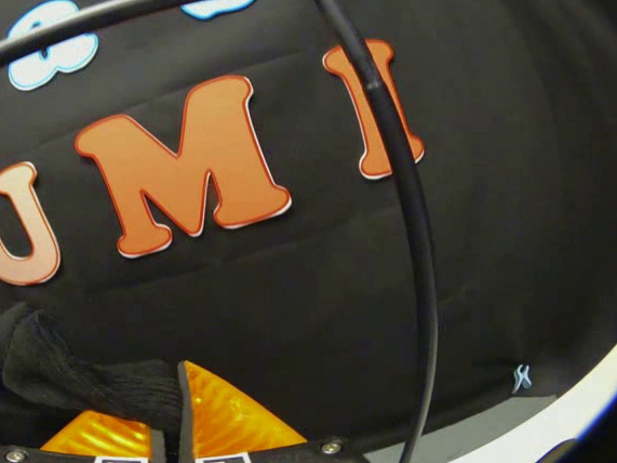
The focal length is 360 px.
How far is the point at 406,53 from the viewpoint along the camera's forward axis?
635 mm

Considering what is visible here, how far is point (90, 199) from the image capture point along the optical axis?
583 millimetres

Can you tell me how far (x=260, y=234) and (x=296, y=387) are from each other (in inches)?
20.26

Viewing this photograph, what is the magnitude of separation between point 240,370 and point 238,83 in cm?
74.3

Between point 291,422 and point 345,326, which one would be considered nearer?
point 345,326

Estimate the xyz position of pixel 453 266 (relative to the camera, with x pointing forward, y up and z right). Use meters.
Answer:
(0.826, -0.104, 0.385)

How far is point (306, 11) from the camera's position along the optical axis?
0.56 m

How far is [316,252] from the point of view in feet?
2.36

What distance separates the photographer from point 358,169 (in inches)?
26.79

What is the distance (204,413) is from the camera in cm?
9.7

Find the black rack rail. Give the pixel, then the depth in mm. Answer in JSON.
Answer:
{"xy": [119, 9], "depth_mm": 132}

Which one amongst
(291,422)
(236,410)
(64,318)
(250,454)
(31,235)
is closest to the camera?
(250,454)

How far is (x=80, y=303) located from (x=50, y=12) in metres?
0.81

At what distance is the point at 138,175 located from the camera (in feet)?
1.92

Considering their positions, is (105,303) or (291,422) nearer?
(105,303)

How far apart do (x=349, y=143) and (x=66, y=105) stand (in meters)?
0.59

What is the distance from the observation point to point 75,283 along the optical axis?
63.9 centimetres

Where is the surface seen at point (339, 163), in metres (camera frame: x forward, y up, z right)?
(0.668, 0.145, 0.067)
